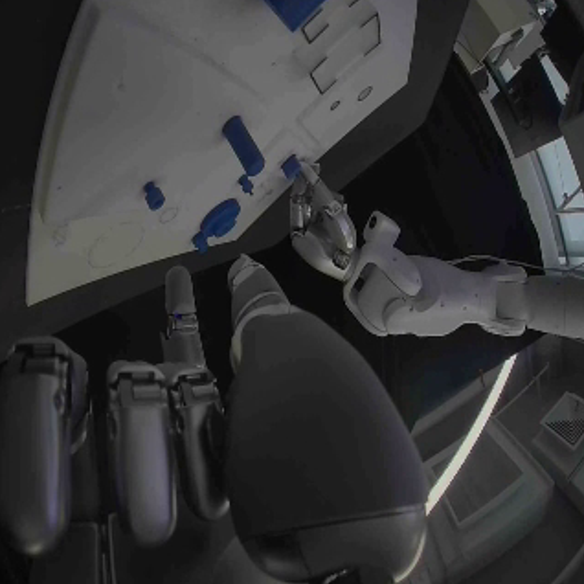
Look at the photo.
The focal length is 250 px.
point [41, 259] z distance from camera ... 13 cm
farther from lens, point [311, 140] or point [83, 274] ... Point [311, 140]
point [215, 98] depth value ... 14 cm
